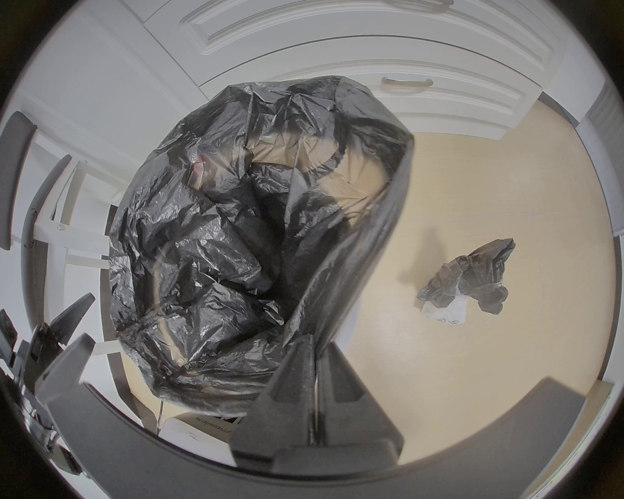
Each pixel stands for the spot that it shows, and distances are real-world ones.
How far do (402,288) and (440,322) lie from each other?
0.392ft

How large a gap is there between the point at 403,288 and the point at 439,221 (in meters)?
0.178

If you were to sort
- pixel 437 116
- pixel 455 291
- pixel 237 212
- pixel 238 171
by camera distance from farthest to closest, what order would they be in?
1. pixel 437 116
2. pixel 455 291
3. pixel 237 212
4. pixel 238 171

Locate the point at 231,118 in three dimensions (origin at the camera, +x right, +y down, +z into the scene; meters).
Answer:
(-0.072, -0.118, 0.118)

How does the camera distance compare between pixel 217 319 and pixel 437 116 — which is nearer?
pixel 217 319

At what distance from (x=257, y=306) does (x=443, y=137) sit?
605mm

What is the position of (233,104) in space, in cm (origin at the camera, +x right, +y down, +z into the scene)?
(-7.0, -13.1, 11.3)

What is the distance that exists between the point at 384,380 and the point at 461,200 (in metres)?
0.455

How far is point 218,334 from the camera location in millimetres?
147

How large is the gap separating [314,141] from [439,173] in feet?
1.346

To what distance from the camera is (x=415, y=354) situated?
0.290 metres

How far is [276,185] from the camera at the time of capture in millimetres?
143

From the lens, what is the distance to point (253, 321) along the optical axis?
17.2 centimetres

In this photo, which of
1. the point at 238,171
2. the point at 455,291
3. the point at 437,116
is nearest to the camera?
the point at 238,171

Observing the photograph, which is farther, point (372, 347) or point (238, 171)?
point (372, 347)

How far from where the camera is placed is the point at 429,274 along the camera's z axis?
0.315 m

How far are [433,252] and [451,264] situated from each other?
98mm

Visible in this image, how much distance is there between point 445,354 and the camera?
273 mm

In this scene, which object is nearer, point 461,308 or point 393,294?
point 461,308

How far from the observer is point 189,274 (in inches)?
6.26

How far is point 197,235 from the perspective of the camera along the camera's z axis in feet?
0.491

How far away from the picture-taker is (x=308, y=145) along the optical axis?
0.359 feet

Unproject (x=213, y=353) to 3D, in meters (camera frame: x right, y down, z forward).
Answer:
(-0.099, 0.105, 0.138)
